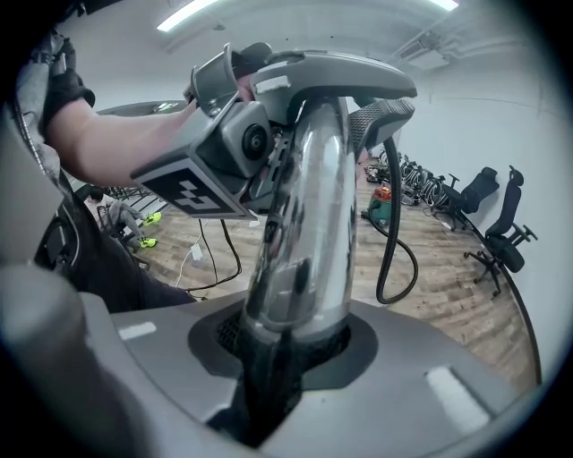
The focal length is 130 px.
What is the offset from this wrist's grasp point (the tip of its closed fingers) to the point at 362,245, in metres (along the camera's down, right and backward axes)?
(0.141, 0.746, -1.098)

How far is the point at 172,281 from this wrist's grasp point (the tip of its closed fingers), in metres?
1.428

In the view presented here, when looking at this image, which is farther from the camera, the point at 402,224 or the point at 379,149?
the point at 379,149

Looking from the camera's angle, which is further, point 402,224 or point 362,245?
point 402,224

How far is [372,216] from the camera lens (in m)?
1.376

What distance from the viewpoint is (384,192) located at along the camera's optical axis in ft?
3.981

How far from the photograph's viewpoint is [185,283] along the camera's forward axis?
981 mm

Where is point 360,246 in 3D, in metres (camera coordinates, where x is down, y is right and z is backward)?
(0.200, 0.714, -1.196)

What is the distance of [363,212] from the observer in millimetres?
1512

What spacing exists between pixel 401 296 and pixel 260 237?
1.353m

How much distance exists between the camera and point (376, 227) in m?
1.360

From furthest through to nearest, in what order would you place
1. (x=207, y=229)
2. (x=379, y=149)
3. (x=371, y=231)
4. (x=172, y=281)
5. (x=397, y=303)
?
(x=379, y=149)
(x=207, y=229)
(x=371, y=231)
(x=172, y=281)
(x=397, y=303)

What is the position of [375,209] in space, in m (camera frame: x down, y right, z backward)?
(-0.172, 0.982, -1.322)

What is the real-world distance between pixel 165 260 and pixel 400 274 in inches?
89.98

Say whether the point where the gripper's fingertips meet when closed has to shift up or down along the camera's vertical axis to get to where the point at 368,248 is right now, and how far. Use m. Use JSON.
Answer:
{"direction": "down", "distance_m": 0.164}

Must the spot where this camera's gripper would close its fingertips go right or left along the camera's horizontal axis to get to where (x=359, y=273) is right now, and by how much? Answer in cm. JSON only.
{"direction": "right", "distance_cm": 60.3}

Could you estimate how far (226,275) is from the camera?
41.61 inches

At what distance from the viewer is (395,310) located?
0.702 m

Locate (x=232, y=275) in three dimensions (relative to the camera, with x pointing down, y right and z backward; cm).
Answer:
(41.1, -43.9, -105.0)

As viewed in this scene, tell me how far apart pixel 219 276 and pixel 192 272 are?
303 mm

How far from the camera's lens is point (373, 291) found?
0.849 metres

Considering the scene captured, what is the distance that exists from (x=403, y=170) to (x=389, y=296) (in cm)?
311.6

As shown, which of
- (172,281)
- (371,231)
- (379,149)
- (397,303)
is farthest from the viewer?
(379,149)

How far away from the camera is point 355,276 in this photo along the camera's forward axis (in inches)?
37.92

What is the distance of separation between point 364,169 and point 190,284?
12.986 ft

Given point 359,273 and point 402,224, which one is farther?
point 402,224

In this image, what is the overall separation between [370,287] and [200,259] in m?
1.508
